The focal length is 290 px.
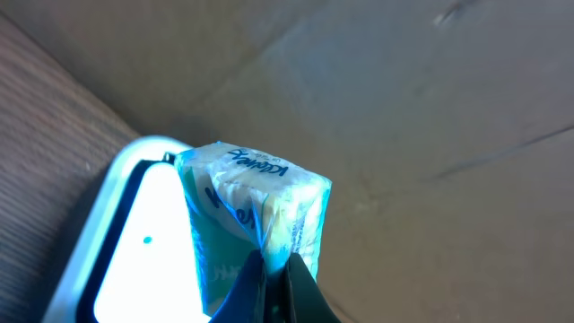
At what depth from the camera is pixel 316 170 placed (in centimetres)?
22.8

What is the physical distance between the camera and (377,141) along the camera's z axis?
20.1 centimetres

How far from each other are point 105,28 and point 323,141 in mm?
169

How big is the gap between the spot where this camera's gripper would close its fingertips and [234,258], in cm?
2.0

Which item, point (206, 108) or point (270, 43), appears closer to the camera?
point (270, 43)

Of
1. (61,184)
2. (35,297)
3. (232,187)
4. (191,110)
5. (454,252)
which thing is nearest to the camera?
(232,187)

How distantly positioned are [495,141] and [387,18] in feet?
0.342

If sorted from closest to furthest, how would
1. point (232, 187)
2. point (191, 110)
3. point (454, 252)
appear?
point (232, 187) → point (191, 110) → point (454, 252)

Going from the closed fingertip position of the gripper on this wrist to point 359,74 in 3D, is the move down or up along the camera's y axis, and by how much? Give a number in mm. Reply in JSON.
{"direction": "up", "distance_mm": 87}

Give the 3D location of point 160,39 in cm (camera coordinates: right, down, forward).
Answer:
(-8.2, -8.1, 19.2)

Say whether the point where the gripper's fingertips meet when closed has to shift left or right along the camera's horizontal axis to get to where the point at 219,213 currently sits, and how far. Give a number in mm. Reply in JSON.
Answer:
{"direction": "left", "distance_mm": 23}

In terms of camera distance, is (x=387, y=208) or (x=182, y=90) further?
(x=387, y=208)

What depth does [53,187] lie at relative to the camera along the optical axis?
0.179m

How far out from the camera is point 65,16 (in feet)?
0.651

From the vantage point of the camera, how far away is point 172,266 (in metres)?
0.194

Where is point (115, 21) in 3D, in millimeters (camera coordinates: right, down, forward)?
(-113, -93, 192)

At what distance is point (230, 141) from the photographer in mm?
231

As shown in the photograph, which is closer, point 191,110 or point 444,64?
point 444,64

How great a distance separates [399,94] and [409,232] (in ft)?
0.421

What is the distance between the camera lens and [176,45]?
192 millimetres

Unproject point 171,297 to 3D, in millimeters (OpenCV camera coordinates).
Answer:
(-74, 91, 191)

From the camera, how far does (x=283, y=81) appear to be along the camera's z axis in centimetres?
19.0

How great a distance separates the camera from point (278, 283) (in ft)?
0.271

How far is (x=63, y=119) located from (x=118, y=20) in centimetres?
7.9

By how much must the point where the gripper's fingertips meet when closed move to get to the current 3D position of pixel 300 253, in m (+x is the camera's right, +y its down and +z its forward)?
(0.006, -0.004, 0.001)

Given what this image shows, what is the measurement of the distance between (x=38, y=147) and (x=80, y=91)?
58 millimetres

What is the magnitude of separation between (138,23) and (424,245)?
0.916 ft
